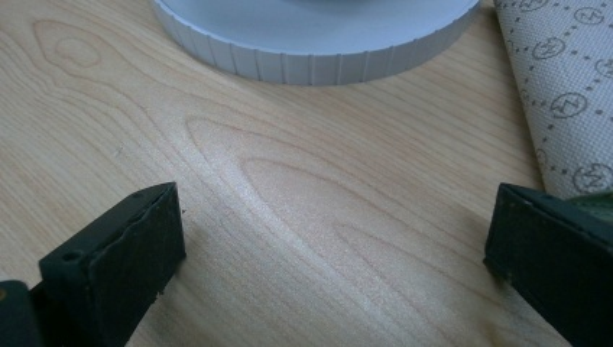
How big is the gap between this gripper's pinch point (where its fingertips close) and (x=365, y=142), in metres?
0.023

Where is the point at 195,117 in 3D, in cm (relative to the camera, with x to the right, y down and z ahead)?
(-4.1, -2.1, 11.8)

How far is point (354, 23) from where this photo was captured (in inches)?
4.82

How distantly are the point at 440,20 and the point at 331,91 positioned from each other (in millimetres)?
51

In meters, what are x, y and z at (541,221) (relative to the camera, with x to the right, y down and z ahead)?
(0.052, 0.010, 0.068)

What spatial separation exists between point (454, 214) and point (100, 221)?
3.82 inches

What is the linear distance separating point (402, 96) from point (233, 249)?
0.084 meters

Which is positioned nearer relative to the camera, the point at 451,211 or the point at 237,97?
the point at 451,211

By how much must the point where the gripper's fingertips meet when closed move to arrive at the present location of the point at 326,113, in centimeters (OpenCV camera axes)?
(-0.1, -3.1, 0.6)

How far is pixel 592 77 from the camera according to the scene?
0.094 m

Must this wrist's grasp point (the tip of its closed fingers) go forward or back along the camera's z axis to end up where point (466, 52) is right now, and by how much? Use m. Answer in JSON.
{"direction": "forward", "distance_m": 0.020}

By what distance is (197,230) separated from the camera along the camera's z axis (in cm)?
9.8

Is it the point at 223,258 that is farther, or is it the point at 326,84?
the point at 326,84

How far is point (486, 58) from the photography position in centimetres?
13.1

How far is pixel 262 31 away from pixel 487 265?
0.112 m

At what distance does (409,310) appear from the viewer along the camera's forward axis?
3.45 inches

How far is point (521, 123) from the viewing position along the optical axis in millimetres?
116

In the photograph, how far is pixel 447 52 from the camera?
0.132m

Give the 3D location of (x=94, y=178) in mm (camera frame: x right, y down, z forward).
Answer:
(-72, 1, 107)

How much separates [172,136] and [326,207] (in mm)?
62

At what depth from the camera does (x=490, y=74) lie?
127 millimetres

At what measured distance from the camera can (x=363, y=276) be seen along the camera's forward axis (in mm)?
92

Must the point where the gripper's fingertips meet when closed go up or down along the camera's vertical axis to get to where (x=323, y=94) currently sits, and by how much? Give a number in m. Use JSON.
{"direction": "up", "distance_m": 0.039}

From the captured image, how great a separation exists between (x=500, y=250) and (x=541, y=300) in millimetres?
14

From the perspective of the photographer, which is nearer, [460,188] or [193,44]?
[460,188]
